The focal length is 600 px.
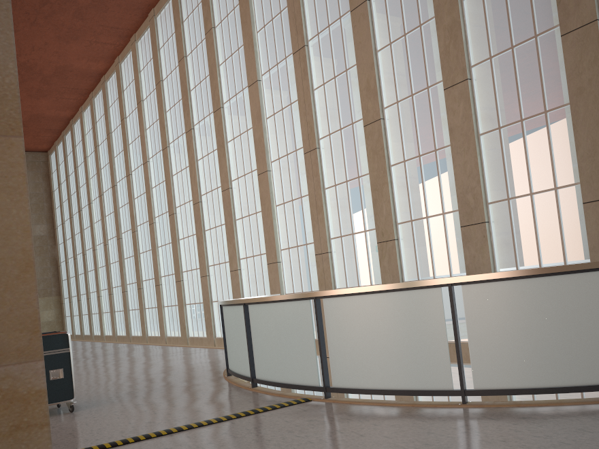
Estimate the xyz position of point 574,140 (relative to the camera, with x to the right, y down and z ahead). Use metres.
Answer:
(5.72, -1.74, 12.60)

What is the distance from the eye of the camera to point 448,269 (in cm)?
1564

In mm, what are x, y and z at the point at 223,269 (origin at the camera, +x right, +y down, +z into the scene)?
(-3403, 2038, 26991)

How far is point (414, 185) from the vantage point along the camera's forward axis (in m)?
16.6

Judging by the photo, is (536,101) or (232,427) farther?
(536,101)

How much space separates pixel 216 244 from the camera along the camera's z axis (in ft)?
90.2

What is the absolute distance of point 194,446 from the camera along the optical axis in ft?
24.6

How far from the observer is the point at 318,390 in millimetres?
9755

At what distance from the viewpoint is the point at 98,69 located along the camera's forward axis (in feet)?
130

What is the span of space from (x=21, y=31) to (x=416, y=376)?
107 feet

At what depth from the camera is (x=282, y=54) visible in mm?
22146

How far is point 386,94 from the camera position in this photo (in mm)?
17488

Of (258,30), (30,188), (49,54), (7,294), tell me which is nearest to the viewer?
(7,294)

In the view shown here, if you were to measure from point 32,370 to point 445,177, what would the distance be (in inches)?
482

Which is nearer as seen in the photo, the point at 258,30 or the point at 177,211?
the point at 258,30

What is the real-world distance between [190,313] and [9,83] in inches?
1006

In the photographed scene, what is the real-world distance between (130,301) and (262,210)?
1890cm

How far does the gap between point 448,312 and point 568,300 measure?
8.09 meters

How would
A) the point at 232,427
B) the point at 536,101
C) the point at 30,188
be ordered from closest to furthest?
the point at 232,427, the point at 536,101, the point at 30,188

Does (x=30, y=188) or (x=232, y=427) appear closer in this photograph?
(x=232, y=427)

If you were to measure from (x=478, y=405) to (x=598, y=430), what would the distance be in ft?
6.20

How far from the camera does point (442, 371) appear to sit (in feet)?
27.2

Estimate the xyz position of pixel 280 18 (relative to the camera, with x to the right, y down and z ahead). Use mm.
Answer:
(-667, -7363, 22142)
